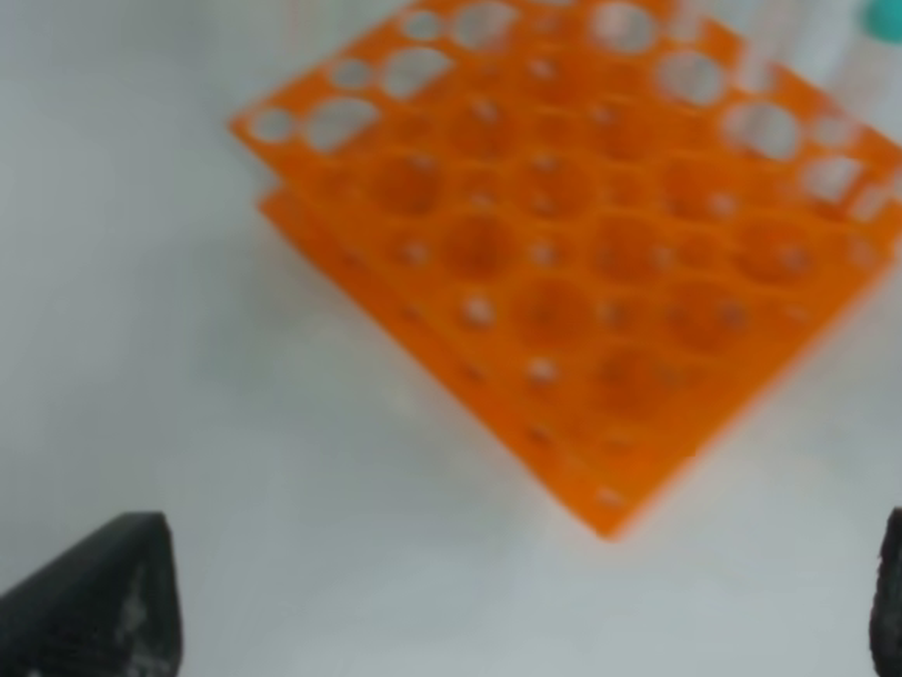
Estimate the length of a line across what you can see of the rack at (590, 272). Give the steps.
Real size: about 17.5 cm
Edge pixels: (410, 351), (722, 26)
Size in the image = sqrt((722 - 410)^2 + (351 - 26)^2) = 451 px
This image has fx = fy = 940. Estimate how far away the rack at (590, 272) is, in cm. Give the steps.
Distance from the camera = focal length * real size / size in the image = 940 * 17.5 / 451 = 36.5 cm
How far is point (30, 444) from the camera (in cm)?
34.3
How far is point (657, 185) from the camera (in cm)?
35.4
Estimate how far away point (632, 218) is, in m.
0.343
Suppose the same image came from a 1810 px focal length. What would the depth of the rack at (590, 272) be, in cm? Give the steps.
Distance from the camera = focal length * real size / size in the image = 1810 * 17.5 / 451 = 70.2 cm
